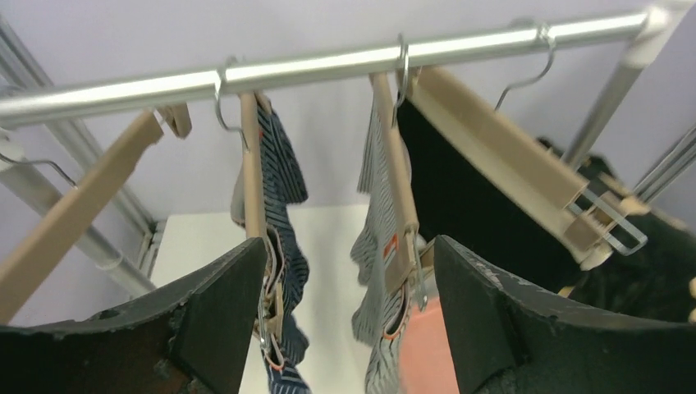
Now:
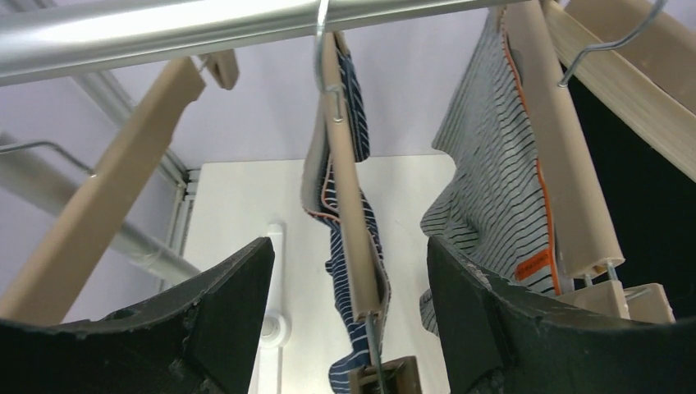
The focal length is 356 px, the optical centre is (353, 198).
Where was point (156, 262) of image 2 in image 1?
[117, 268]
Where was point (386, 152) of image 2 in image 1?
[332, 201]
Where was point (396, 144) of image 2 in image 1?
[339, 194]
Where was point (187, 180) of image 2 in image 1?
[153, 231]
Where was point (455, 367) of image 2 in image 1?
on the gripper
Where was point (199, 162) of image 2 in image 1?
[164, 214]
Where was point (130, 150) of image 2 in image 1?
[103, 172]
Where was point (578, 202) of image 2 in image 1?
[396, 194]
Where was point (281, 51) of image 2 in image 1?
[236, 115]
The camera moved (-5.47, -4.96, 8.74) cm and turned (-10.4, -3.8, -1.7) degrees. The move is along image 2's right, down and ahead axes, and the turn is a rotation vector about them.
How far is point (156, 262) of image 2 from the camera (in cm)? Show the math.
Same point in image 1: (117, 268)
Lens distortion: small
With the camera's turn undone = (117, 268) rotated by (10.4, 3.8, 1.7) degrees = (152, 195)
Parallax in y = 195 − 262 = -67 px
Pixels from centre = 195 − 198 = -3 px
Depth = (focal length × move down − pixels from centre × move ahead) ÷ parallax = (356 × (-4.96) − (-3) × 8.74) ÷ (-67) = (-1765.76 − (-26.22)) ÷ (-67) = -1739.54 ÷ (-67) = 26.0 cm
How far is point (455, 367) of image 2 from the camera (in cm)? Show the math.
Same point in image 1: it moves with the camera, so can't triangulate
Depth ≈ 10.8 cm
